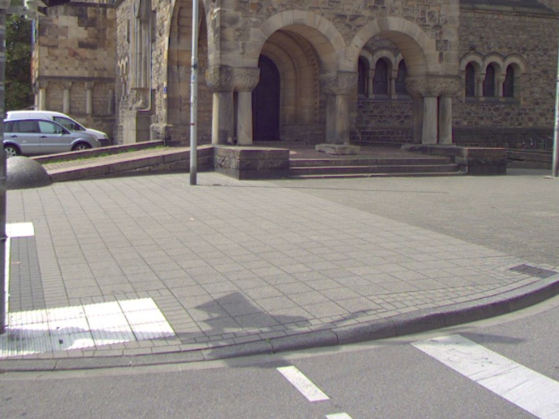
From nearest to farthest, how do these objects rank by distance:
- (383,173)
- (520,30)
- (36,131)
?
(383,173) → (36,131) → (520,30)

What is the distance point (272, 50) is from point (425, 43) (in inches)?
252

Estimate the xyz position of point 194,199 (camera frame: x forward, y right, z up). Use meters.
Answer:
(10.71, -1.44, 0.16)

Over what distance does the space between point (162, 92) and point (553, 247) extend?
15.2 meters

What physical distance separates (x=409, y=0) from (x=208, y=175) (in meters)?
7.34

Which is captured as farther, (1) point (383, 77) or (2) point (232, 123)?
(1) point (383, 77)

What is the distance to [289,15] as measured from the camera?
51.2 feet

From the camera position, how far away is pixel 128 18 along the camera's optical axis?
23085 millimetres

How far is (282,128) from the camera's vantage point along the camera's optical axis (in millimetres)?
22725

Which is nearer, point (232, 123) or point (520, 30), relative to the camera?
point (232, 123)

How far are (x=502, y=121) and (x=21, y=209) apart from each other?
22.6m

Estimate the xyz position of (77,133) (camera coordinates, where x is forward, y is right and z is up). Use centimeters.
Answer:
(2186, -717, 255)

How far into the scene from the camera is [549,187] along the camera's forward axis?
45.5ft

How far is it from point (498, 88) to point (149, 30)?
49.3ft

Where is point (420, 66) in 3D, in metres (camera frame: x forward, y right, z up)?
(17.94, 3.87, 3.84)

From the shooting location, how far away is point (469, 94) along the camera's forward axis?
2701 centimetres

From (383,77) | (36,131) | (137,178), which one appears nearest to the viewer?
(137,178)

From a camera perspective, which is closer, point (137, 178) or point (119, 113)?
point (137, 178)

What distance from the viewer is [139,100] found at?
909 inches

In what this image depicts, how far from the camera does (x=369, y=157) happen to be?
1573 cm

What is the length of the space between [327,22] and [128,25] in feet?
33.2

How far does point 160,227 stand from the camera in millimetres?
8448

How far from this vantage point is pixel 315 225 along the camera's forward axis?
8563 millimetres
